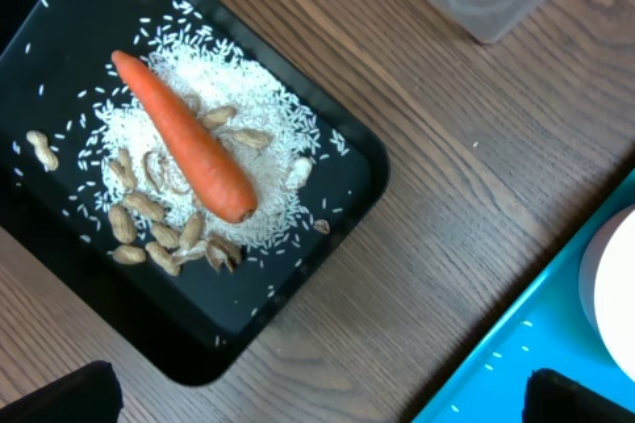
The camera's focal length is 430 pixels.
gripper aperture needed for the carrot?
0.025 m wide.

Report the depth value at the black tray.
Around 0.275 m.

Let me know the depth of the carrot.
It's roughly 0.243 m from the lens.

